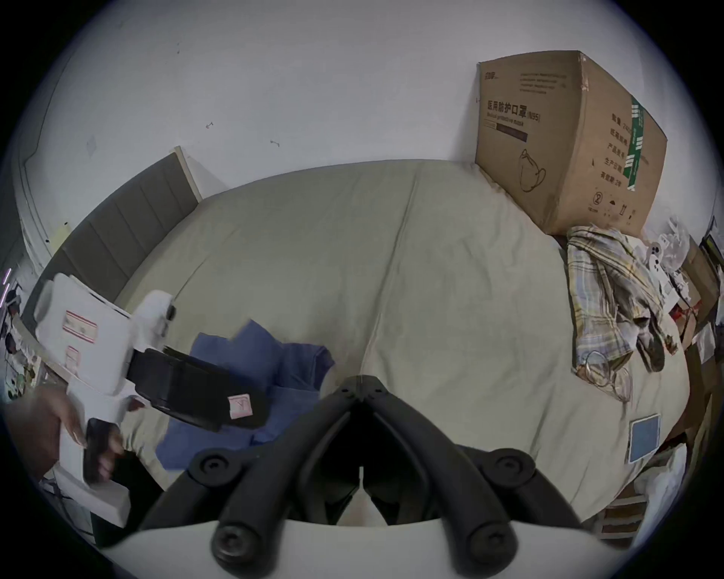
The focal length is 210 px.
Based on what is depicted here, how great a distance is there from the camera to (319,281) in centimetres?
36.6

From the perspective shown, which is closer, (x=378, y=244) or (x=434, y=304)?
(x=434, y=304)

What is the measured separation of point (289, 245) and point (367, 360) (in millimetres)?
319

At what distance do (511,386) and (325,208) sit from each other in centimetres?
56.7

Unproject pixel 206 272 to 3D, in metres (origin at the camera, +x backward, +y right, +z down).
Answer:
(-0.438, -0.384, -0.043)

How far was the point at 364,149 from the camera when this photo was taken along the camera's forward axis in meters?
0.832

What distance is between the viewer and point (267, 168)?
0.899m

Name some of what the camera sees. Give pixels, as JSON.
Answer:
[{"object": "plaid shirt", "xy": [615, 297]}]

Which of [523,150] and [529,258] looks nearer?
[529,258]

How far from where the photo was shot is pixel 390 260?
38.1 cm

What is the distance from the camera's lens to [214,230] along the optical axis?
60.1 centimetres

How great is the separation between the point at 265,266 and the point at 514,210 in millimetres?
662

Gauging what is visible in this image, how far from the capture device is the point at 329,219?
50.8 cm

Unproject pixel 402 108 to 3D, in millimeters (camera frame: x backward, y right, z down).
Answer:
(-681, 171, -765)

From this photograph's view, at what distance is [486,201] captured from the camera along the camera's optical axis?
0.518m

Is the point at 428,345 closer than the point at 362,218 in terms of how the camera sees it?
Yes

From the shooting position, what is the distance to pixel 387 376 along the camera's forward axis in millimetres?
245

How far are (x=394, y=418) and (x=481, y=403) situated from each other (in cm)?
21.1
